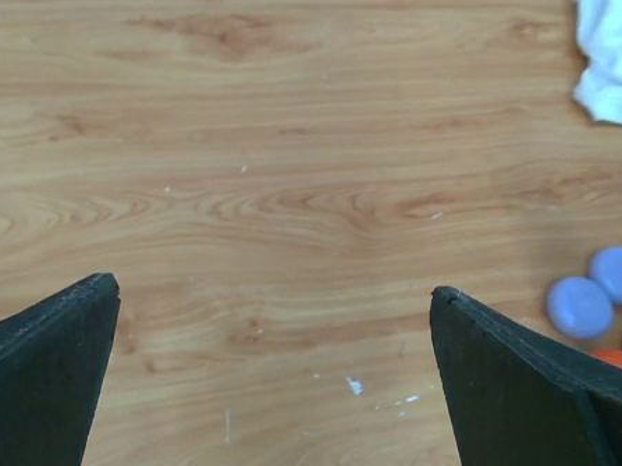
Question: Along the viewing direction, how far away is pixel (576, 212), in millimeters? Format: JSON
Answer: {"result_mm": 488}

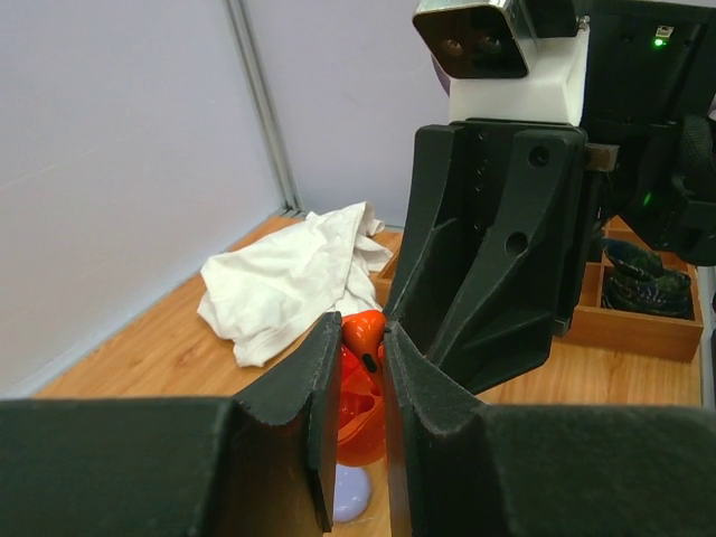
Question: Along the viewing direction, how far away is pixel (599, 330), in millimeters? Format: JSON
Answer: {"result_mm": 454}

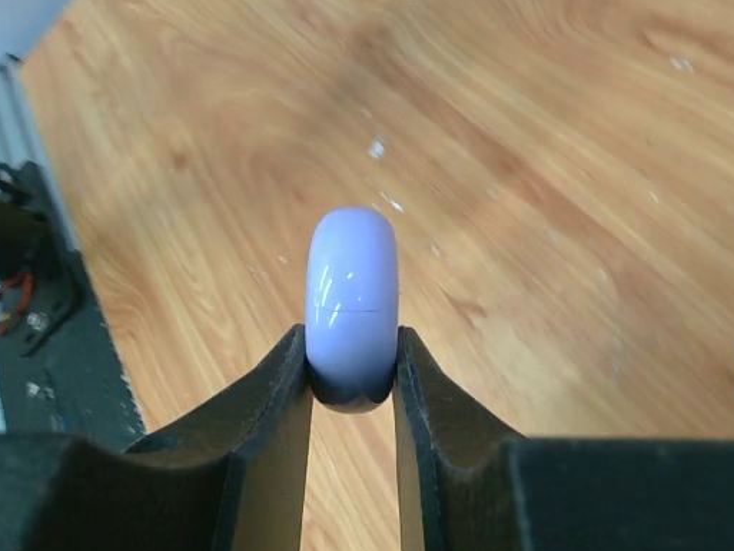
Question: Along the viewing direction, how far away is pixel (462, 284), in millimeters? Format: JSON
Answer: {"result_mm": 272}

